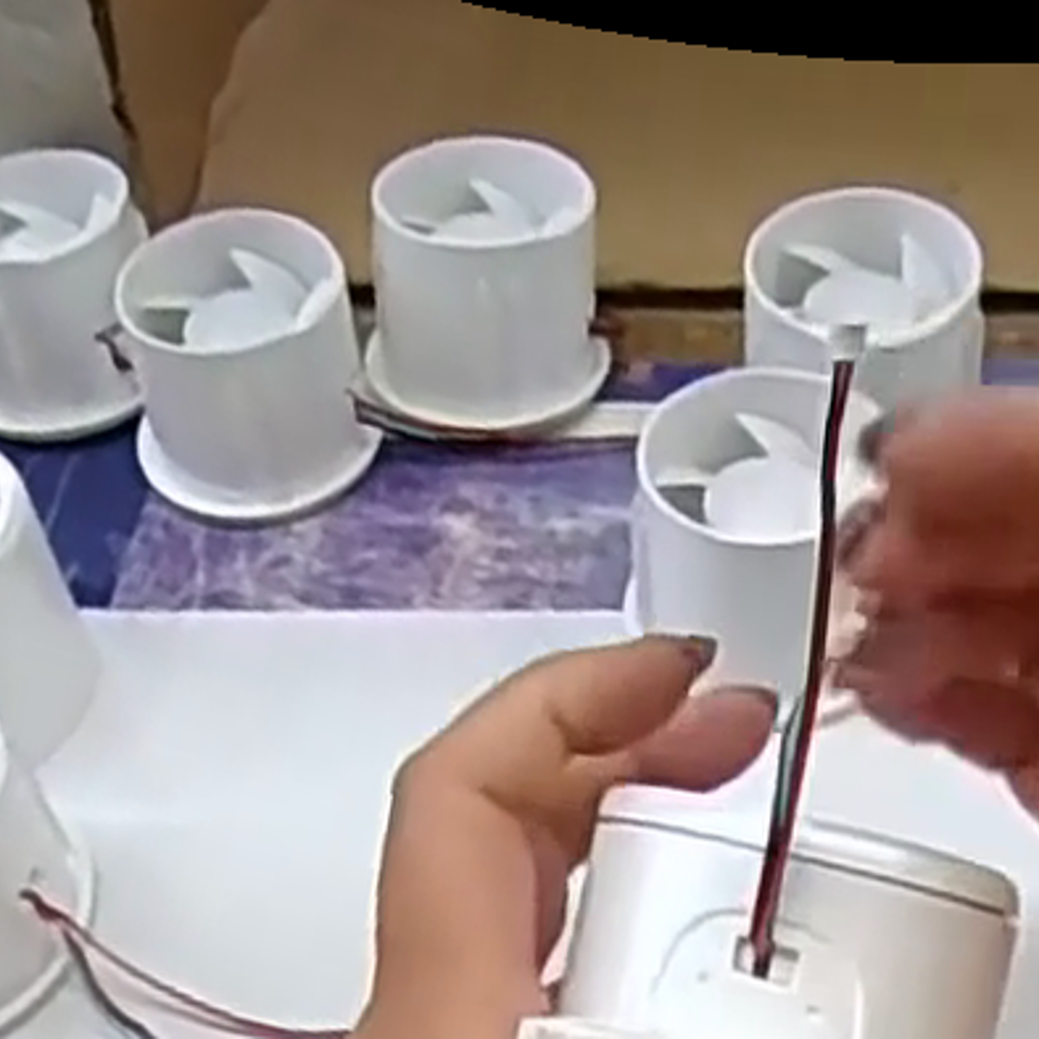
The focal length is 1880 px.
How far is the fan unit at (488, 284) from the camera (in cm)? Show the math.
Edge pixels: (486, 135), (486, 431)
Physical size ≈ 7.0 cm
Size in pixels = 431 - 135 = 296 px
Depth = focal length × physical size / size in pixels = 1880 × 7.0 / 296 = 44.5 cm
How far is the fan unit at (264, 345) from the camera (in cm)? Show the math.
Edge pixels: (246, 208), (246, 522)
Physical size ≈ 7.4 cm
Size in pixels = 522 - 208 = 314 px
Depth = focal length × physical size / size in pixels = 1880 × 7.4 / 314 = 44.3 cm
